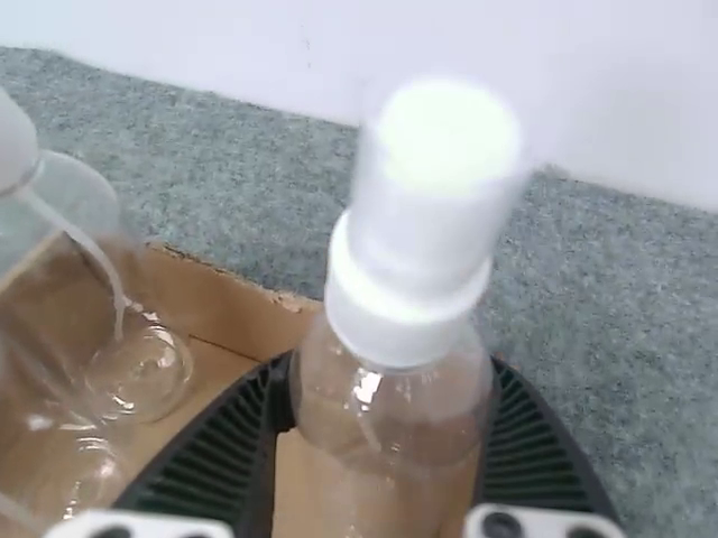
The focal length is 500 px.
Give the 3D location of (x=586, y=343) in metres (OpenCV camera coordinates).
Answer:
(0.087, 0.029, 0.203)

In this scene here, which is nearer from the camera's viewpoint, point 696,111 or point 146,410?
point 146,410

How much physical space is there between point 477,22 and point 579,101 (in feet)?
0.216

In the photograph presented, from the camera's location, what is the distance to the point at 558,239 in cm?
23.5

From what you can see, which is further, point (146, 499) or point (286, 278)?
point (286, 278)

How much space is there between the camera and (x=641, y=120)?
25.7cm

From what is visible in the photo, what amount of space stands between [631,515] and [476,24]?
0.711 ft

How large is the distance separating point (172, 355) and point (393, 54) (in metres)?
0.186

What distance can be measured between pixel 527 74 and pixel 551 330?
132 mm

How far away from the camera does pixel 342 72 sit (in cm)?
28.2

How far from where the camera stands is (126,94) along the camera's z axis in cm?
28.9

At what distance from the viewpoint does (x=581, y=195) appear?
248 mm

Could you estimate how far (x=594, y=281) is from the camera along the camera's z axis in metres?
0.219

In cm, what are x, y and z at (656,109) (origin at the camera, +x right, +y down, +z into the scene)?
(14.1, -7.9, 25.0)

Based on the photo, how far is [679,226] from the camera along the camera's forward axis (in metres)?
0.239

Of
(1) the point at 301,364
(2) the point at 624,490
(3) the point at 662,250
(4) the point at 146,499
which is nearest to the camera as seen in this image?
(4) the point at 146,499

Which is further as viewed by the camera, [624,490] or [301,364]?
[624,490]

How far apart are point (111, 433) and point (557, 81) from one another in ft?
0.820

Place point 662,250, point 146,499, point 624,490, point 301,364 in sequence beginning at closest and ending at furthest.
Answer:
point 146,499, point 301,364, point 624,490, point 662,250

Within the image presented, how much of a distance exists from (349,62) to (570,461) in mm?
242

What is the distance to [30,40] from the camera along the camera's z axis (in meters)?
0.311

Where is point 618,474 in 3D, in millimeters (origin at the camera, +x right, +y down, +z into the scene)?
(86, 71, 176)

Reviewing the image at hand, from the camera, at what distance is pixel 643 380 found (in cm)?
19.5
